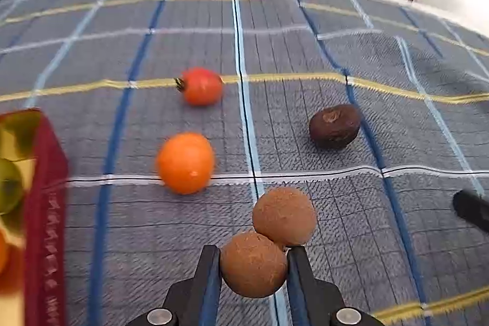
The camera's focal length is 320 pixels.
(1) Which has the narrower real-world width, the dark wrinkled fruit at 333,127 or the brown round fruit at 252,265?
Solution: brown round fruit
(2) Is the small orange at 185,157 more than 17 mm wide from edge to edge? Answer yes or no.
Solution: Yes.
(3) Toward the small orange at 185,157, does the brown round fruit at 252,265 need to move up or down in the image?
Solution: up
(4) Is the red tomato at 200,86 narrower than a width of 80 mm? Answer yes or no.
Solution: Yes.
